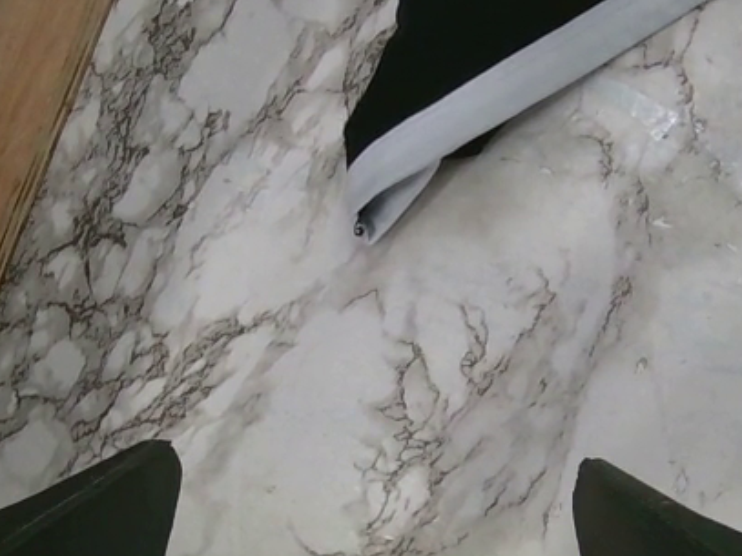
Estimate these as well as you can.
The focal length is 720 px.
**What lateral offset separates the black fabric seen at column 480, row 0 from the gripper's fingertips?**
4.1cm to the right

**If the gripper moves 9cm in the direction it points, is it still short of the black fabric seen at column 480, row 0, or not?**
yes

